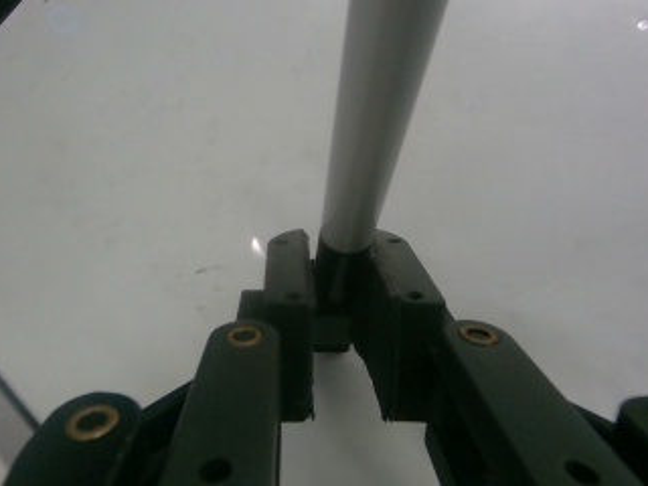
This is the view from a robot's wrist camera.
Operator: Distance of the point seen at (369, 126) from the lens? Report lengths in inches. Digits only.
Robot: 2.6
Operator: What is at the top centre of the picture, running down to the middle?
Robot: A pale grey rod or tube
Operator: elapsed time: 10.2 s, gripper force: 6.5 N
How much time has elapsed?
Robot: 10.2 s
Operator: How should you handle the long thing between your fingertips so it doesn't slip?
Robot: Grip it firmly and move slowly
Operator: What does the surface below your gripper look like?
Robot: Smooth, shiny and whitish-grey
